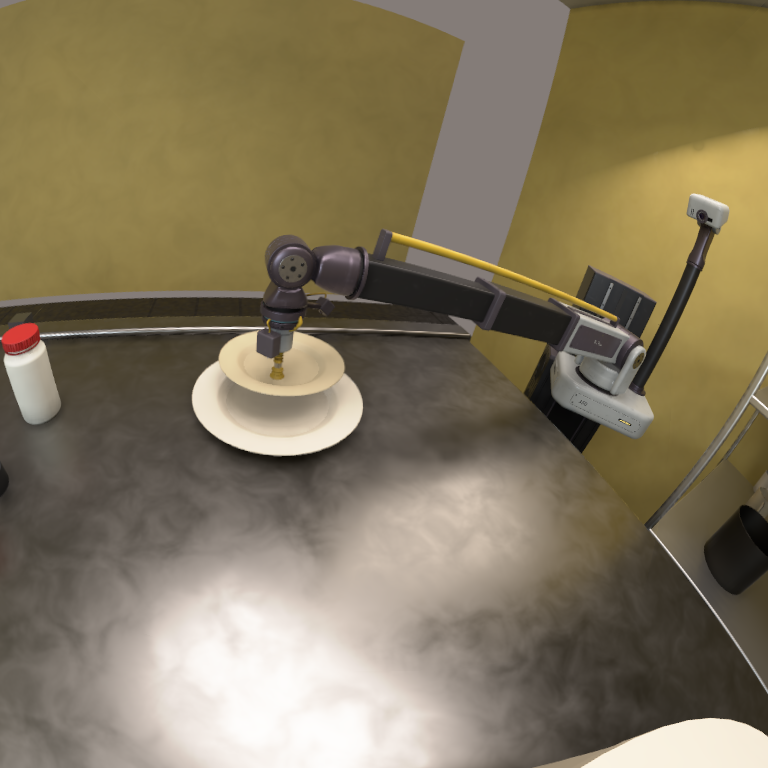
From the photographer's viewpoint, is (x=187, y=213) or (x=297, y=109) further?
(x=187, y=213)

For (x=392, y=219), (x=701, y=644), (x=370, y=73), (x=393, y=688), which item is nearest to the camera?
(x=393, y=688)

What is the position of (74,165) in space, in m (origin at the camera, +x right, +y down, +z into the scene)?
(-2.657, -1.876, 1.929)

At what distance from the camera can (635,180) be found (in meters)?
1.344

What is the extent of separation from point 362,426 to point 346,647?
37.4cm

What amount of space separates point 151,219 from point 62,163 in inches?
42.95

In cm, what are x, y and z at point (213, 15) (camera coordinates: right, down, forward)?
(-139.8, -302.1, 165.4)

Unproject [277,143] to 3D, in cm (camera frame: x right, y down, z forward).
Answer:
(-92.6, -209.1, 261.3)

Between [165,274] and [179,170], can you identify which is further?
[165,274]

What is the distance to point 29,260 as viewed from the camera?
7.041ft

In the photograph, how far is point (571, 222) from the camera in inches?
69.75

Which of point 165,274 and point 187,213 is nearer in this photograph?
point 187,213

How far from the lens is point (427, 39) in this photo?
2.357 metres

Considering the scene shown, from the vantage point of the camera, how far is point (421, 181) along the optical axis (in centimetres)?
329.2

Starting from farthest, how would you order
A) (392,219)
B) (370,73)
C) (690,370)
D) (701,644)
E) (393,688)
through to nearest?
(392,219)
(370,73)
(690,370)
(701,644)
(393,688)

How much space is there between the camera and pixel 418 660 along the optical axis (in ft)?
1.027

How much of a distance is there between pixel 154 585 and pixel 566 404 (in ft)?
3.411

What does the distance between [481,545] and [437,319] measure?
3469 millimetres

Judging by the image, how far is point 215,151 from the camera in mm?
2449

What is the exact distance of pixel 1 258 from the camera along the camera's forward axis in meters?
1.961

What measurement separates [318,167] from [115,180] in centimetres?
185.5

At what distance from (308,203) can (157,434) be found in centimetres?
312.5

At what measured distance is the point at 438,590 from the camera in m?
0.394
